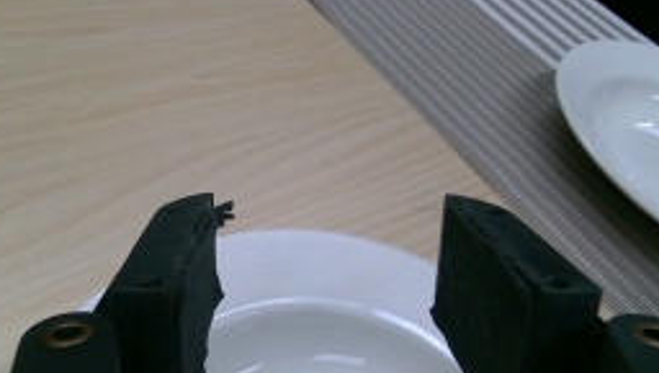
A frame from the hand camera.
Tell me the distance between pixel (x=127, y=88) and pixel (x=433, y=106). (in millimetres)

191 mm.

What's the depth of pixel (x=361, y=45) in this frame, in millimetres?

398 mm.

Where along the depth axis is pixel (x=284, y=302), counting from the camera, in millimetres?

197 mm.

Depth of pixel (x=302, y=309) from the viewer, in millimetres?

200 mm.

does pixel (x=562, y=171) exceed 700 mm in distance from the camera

No.

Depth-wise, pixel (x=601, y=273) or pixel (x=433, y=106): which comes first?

Pixel (x=601, y=273).

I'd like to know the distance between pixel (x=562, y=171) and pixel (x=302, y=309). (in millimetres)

233 mm.

